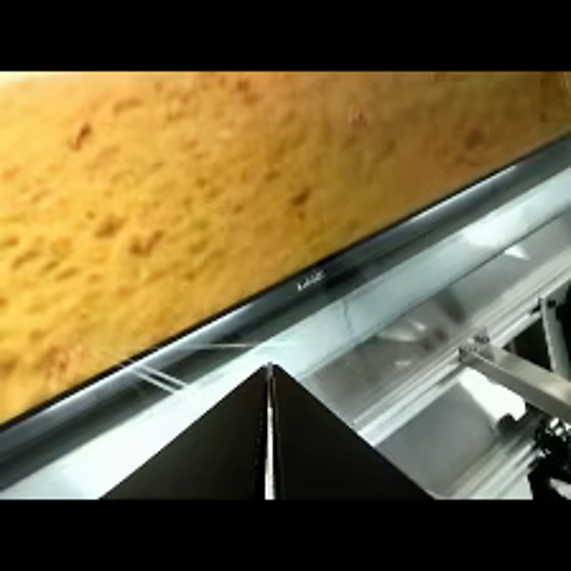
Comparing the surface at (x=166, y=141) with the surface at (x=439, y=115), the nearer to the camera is the surface at (x=166, y=141).
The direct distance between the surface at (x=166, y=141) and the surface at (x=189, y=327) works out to 12.6 centimetres.
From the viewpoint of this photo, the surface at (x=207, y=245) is 42.5 centimetres away.
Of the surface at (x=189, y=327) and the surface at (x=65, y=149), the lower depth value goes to the surface at (x=65, y=149).
